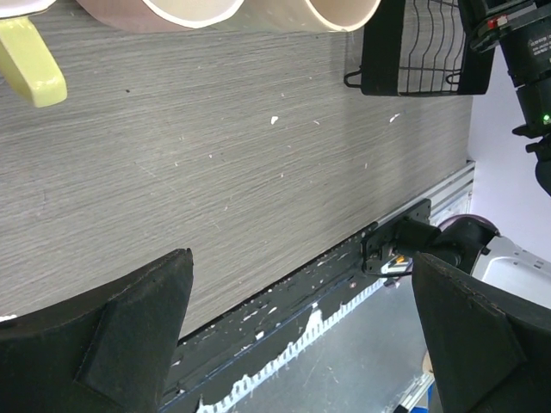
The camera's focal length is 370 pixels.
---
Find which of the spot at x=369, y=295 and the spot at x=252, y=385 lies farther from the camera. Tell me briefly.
It's the spot at x=369, y=295.

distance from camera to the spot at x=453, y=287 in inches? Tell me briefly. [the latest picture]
Somewhere near 3.9 inches.

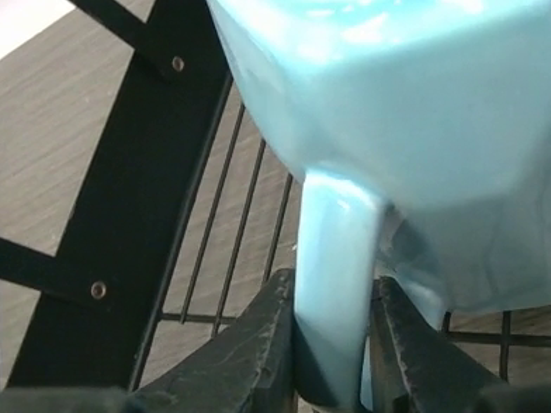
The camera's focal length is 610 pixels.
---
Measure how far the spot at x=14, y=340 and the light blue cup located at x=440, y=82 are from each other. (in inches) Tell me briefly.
The distance is about 12.3 inches.

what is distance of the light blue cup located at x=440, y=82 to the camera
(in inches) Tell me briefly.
Its depth is about 3.4 inches.

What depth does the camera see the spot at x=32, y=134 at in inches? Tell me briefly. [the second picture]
About 16.8 inches from the camera.

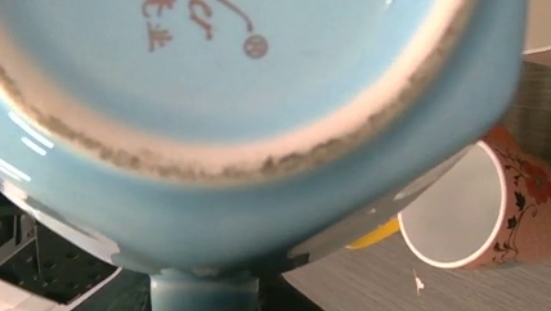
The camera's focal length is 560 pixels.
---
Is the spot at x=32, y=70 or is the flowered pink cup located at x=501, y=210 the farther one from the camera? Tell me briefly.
The flowered pink cup located at x=501, y=210.

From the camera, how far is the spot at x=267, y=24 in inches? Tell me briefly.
Somewhere near 2.7 inches.

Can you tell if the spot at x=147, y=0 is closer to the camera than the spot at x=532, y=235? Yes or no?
Yes.

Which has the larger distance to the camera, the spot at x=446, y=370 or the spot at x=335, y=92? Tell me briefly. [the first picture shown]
the spot at x=335, y=92

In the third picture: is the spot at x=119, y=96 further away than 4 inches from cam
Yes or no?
No.

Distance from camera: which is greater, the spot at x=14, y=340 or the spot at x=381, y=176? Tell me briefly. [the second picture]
The spot at x=14, y=340 is further.

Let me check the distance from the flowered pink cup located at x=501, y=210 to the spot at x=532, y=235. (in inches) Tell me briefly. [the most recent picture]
Close to 1.2 inches.

